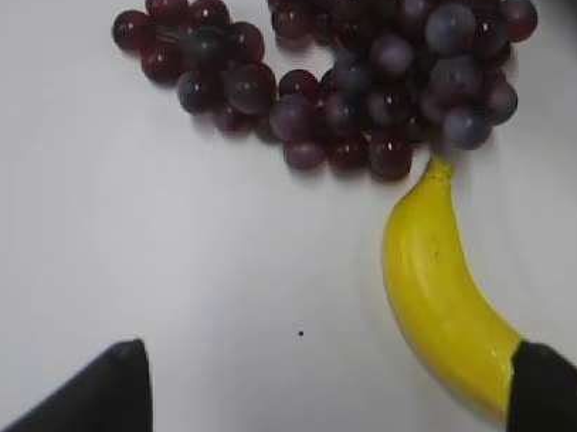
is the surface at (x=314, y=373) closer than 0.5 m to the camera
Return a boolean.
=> true
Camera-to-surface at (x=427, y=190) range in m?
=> about 0.294 m
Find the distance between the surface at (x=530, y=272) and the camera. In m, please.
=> about 0.316 m
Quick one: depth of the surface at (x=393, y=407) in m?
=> about 0.306 m
